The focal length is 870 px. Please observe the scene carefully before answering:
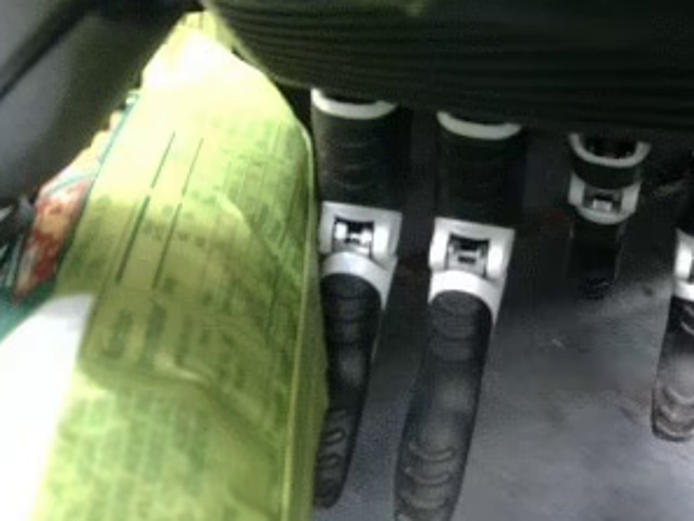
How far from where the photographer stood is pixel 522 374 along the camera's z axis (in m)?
0.324

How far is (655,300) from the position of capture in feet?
1.020

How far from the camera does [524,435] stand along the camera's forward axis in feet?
1.046

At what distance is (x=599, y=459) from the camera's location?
30.6 centimetres

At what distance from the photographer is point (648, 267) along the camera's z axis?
1.027 feet

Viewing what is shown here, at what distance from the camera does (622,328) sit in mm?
314
